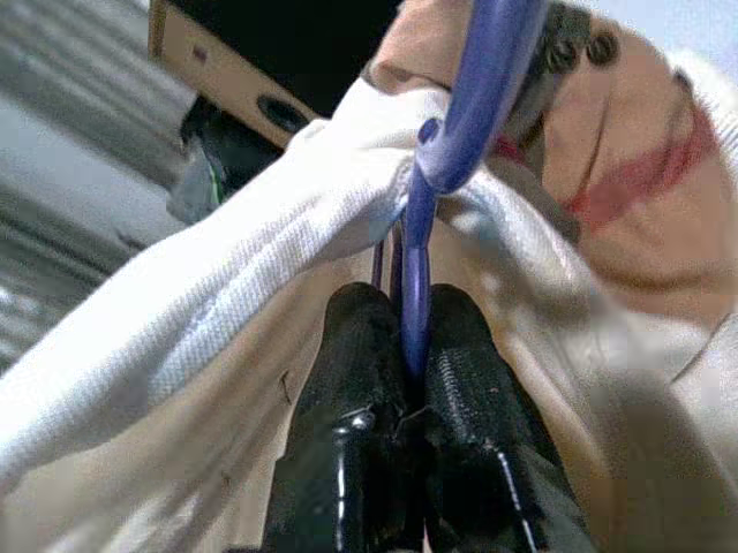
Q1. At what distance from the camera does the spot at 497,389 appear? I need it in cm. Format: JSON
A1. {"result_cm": 6.4}

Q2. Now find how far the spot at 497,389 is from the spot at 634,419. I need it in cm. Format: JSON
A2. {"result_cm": 4.4}

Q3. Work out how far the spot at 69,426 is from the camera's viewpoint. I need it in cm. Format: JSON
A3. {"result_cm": 6.4}

